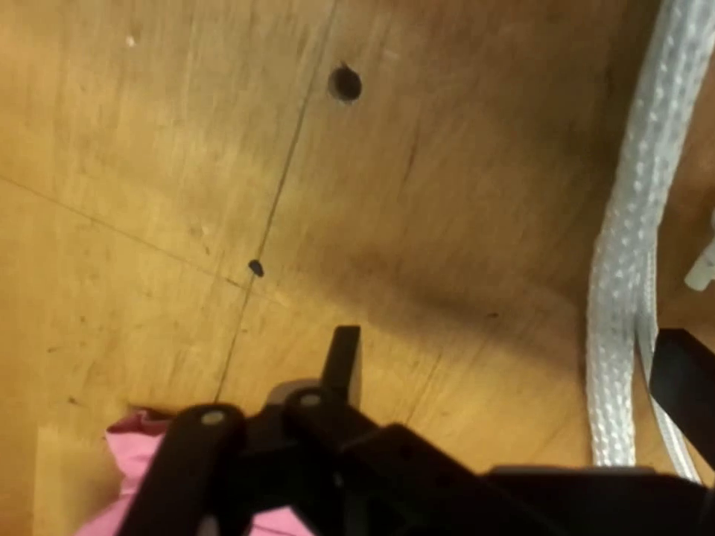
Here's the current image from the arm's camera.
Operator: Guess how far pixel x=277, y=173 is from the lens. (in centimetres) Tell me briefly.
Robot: Measured from the camera, pixel x=277, y=173 is 17.4 cm away.
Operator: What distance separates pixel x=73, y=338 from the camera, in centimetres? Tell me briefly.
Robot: The image puts pixel x=73, y=338 at a depth of 23.4 cm.
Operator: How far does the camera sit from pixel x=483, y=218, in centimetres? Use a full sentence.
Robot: From the viewpoint of this photo, pixel x=483, y=218 is 16.2 cm away.
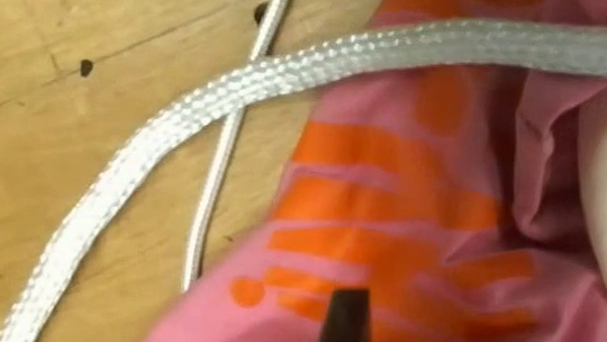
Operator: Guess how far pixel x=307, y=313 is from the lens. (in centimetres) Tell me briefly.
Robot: Measured from the camera, pixel x=307, y=313 is 30.0 cm away.
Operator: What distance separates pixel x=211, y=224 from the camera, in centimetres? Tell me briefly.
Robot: The image puts pixel x=211, y=224 at a depth of 32.2 cm.
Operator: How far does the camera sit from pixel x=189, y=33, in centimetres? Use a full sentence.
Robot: From the viewpoint of this photo, pixel x=189, y=33 is 31.4 cm away.
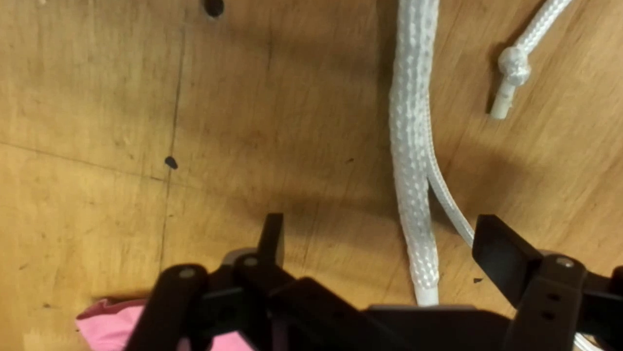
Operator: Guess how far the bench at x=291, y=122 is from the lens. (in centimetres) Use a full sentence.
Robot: Measured from the camera, the bench at x=291, y=122 is 15.5 cm away.
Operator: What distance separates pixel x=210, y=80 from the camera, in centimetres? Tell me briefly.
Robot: The image puts pixel x=210, y=80 at a depth of 14.8 cm.
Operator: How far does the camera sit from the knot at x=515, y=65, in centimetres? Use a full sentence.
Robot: From the viewpoint of this photo, the knot at x=515, y=65 is 13.6 cm away.
